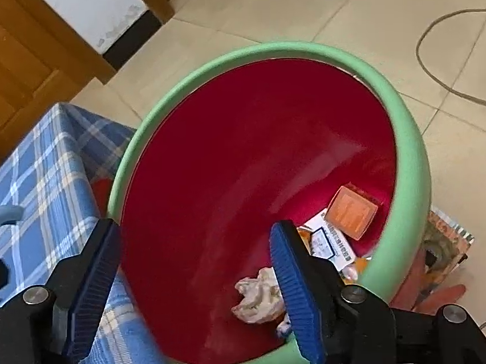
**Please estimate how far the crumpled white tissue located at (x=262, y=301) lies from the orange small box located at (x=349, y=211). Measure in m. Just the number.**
0.132

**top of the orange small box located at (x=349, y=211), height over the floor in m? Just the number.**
0.357

